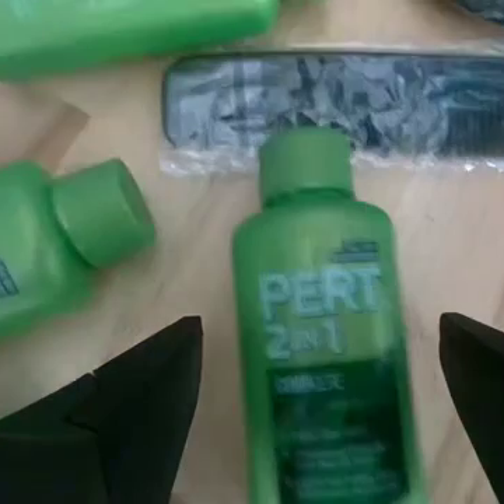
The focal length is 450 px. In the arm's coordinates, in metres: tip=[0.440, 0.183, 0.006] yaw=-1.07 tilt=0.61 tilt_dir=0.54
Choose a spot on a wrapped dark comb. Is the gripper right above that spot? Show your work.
Wrapped dark comb: pixel (389, 112)
Going straight down, the gripper lands at: (329, 330)
Offset right in the picture: about 0.019 m
Offset up in the picture: about 0.064 m
Picture right, in the arm's axes = (cos(yaw), sin(yaw)) = (cos(-1.07), sin(-1.07)) = (0.480, -0.877)
Picture up, in the arm's axes = (-sin(yaw), cos(yaw)) = (0.877, 0.480)
Move = offset right * picture right + offset up * picture up = 0.019 * (0.480, -0.877) + 0.064 * (0.877, 0.480) = (0.065, 0.014) m
Target = tip + move = (0.440, 0.183) + (0.065, 0.014) = (0.505, 0.197) m
Length of the move = sqrt(0.065^2 + 0.014^2) = 0.066 m
Lined up (within 0.02 m)? 0.066 >= 0.02, so no
